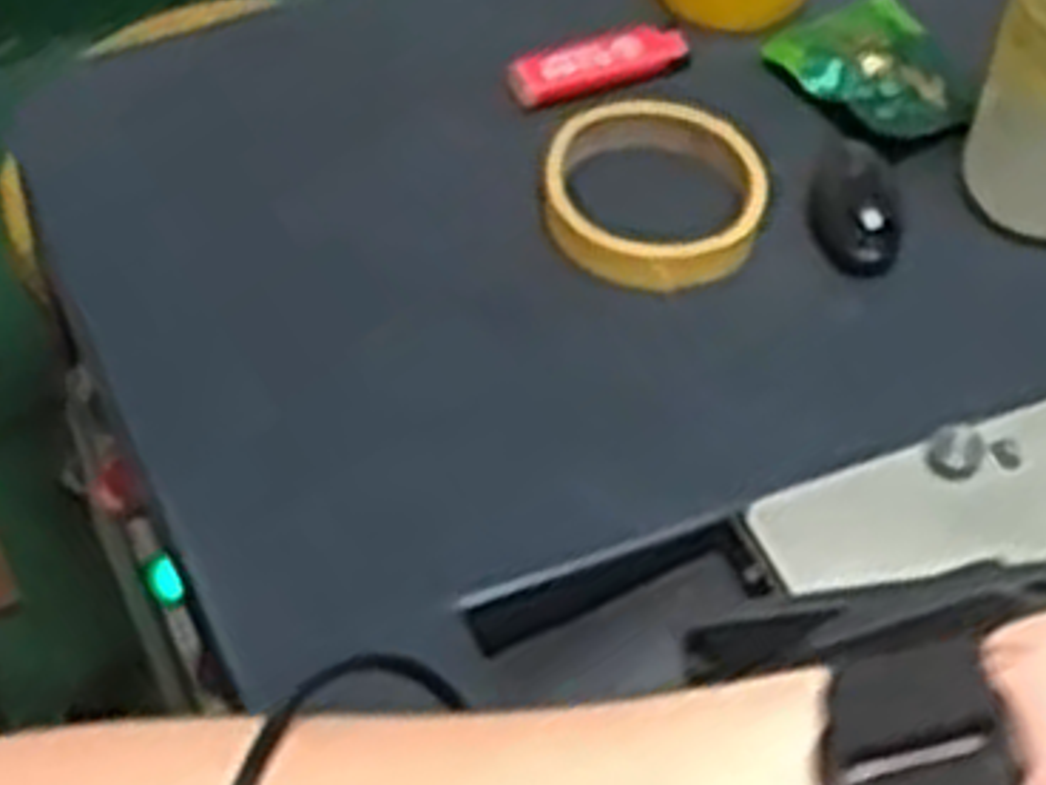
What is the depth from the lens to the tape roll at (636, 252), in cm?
86.2
